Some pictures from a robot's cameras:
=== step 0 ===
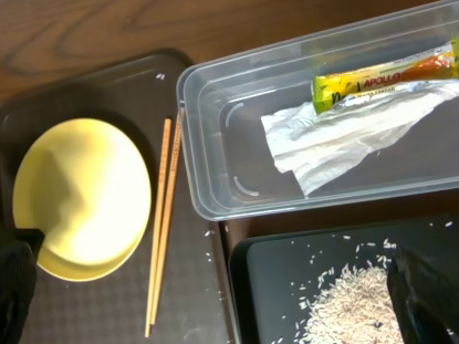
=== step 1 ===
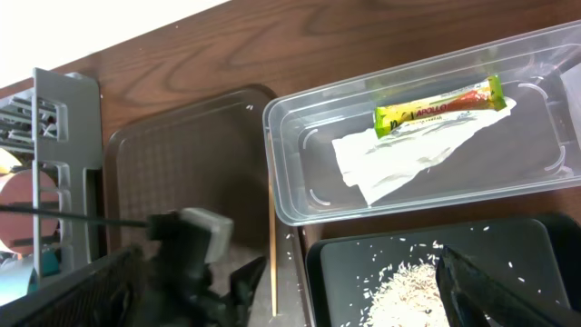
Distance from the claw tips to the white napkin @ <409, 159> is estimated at 28.5 cm.
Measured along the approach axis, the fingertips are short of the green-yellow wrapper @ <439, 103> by 25.3 cm.
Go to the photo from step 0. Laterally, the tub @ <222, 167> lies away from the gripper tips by 1.5 cm right.
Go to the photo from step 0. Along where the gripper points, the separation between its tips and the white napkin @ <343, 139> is 24.2 cm.
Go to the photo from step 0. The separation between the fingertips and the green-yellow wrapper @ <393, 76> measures 30.2 cm.
